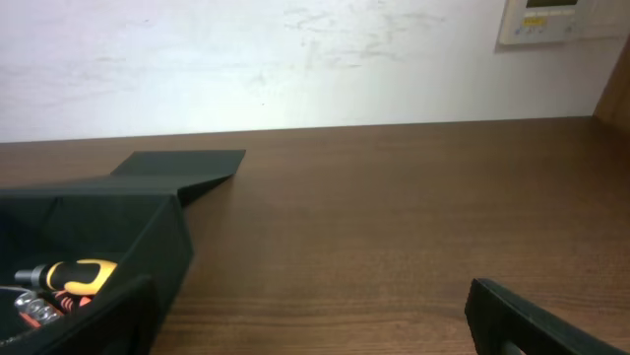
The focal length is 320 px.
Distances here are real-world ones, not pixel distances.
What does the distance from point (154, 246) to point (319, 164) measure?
28.6cm

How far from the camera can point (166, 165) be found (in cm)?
52.1

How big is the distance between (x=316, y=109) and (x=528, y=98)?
39.9cm

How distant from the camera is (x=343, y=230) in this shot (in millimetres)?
372

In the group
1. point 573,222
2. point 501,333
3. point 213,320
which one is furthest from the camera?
point 573,222

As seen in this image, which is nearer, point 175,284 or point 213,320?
point 213,320

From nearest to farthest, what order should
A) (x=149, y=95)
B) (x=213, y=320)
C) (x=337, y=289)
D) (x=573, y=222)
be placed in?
(x=213, y=320)
(x=337, y=289)
(x=573, y=222)
(x=149, y=95)

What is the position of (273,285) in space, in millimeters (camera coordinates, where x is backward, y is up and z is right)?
(-309, -105, -38)

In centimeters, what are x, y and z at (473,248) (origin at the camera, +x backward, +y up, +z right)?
(-33.9, -7.6, 17.3)

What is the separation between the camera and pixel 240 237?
1.210 ft

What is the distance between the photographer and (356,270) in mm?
319

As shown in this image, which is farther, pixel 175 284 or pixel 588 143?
pixel 588 143

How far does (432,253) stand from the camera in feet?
1.097

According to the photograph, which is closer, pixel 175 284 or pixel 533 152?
pixel 175 284

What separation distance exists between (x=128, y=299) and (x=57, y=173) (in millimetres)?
573

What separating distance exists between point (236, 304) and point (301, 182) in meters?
0.208

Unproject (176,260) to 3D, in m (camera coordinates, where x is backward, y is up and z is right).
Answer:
(-0.308, -0.082, -0.131)

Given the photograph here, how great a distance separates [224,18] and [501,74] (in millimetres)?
493

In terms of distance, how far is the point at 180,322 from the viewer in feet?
0.914

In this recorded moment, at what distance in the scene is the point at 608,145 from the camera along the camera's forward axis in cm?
51.6

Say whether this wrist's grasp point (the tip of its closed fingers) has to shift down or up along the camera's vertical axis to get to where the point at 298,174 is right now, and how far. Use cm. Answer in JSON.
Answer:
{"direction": "up", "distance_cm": 3.8}

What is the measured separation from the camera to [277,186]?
45.4cm

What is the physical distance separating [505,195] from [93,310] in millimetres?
455

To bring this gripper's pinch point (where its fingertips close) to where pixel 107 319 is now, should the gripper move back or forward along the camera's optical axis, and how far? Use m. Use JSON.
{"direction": "back", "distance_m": 0.023}

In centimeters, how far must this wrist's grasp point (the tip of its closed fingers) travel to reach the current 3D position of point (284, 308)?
21.0

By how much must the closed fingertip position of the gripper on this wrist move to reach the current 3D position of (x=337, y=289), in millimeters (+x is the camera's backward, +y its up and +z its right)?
(-207, -72, 24)

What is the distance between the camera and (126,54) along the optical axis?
0.545 m
